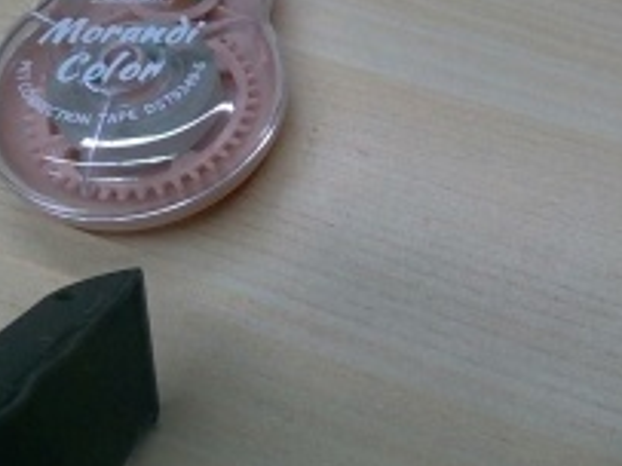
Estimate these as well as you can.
Operator: If I'm looking through this camera, how far away is point (x=258, y=90)?
Robot: Estimated at 4.7 in.
Operator: what is distance of the tape near (x=136, y=78) to the camera
Robot: Looks like 4.5 in.
Operator: Quick one: depth of point (x=485, y=332)?
Robot: Maybe 4.0 in.
Operator: How far is the tape near (x=136, y=78) located from point (x=240, y=378)?
Robot: Somewhere around 2.1 in.
